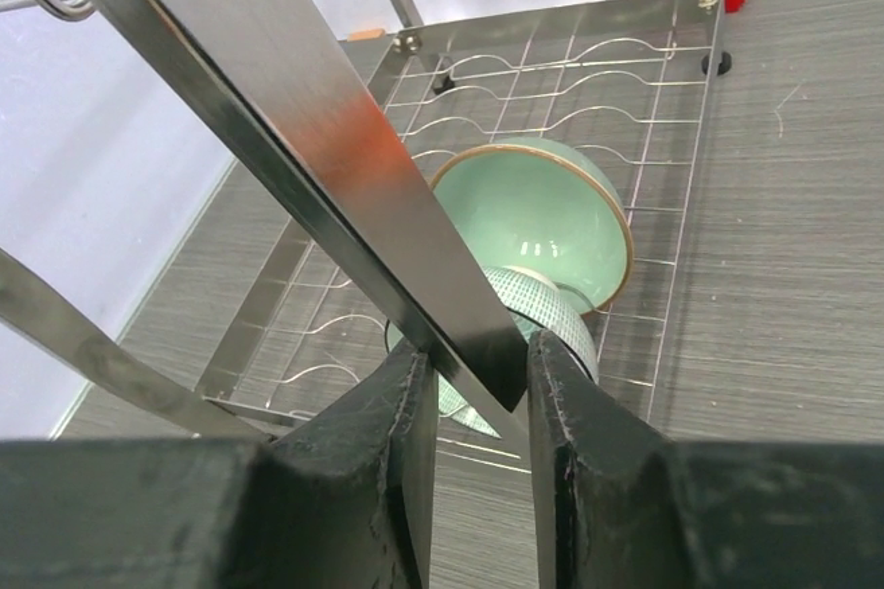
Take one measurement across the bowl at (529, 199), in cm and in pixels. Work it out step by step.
True size: about 11.3 cm
Edge pixels: (443, 166), (632, 258)
Apparent size = sqrt((632 - 443)^2 + (258 - 166)^2) = 210 px
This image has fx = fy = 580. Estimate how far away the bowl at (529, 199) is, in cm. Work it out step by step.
Depth = focal length * true size / apparent size = 580 * 11.3 / 210 = 31.2 cm
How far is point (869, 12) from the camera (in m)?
0.458
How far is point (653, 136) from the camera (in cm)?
46.0
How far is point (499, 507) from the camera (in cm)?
33.7
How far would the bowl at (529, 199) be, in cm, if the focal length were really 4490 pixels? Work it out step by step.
Depth = focal length * true size / apparent size = 4490 * 11.3 / 210 = 241.6 cm
